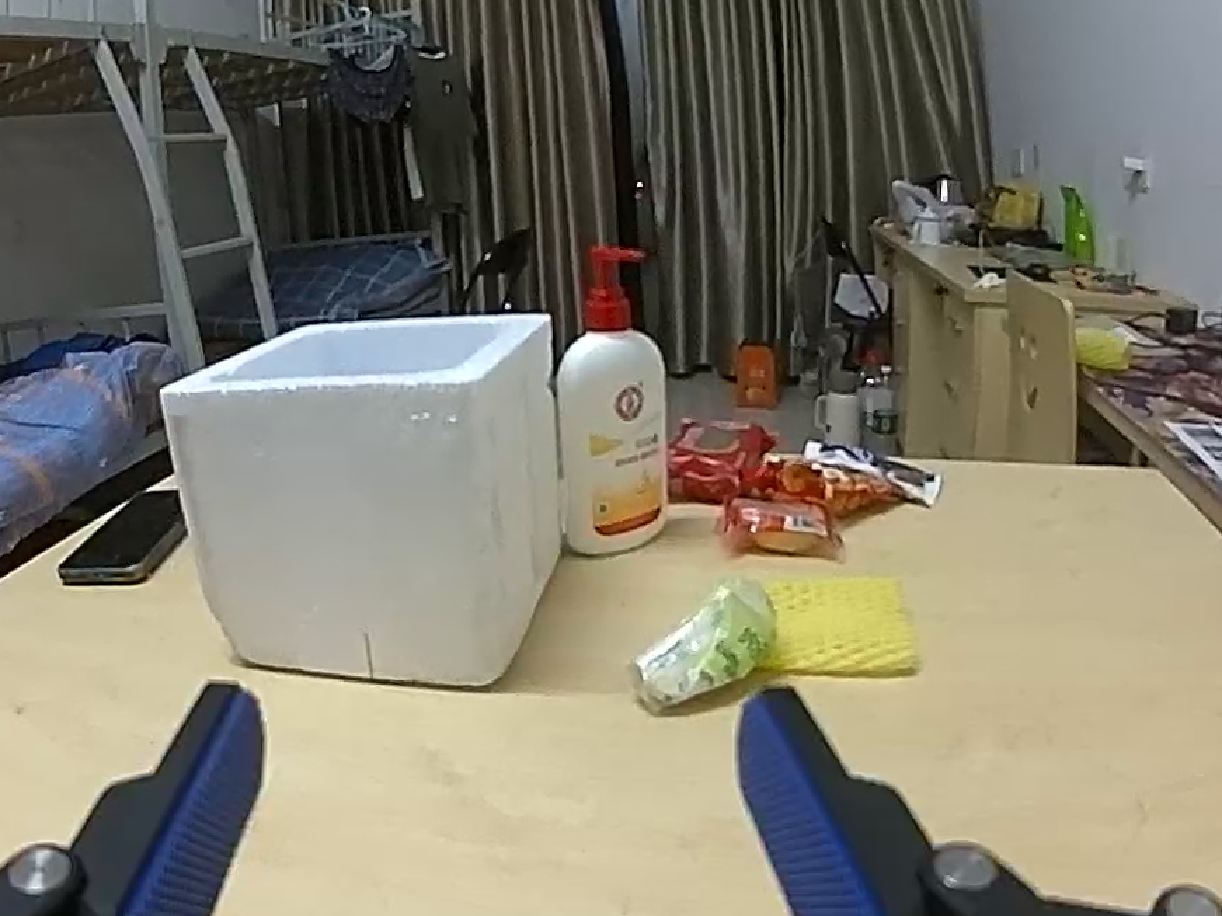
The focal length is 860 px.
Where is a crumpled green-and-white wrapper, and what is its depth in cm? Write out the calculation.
Pixel: (709, 641)
Edge pixels: (647, 709), (769, 601)
Apparent size = √((769 - 647)² + (709 - 601)²) = 163 px
Actual size ≈ 7.9 cm
Distance from the camera = focal length · actual size / apparent size = 860 · 7.9 / 163 = 41.7 cm
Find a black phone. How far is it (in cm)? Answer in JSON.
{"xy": [126, 540], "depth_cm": 62.9}
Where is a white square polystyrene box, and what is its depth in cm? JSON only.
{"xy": [379, 501], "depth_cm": 40.6}
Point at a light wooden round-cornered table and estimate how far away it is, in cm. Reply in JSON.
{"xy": [639, 866], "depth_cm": 30.6}
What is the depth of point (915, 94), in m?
3.152
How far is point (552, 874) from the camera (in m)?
0.307
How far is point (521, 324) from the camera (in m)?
0.504
